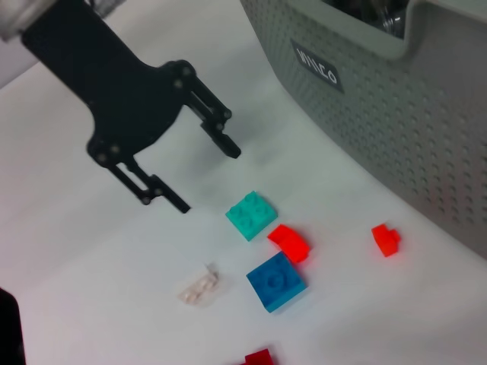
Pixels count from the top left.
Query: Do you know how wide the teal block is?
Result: Around 1.3 inches
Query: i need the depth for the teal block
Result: Around 14.5 inches
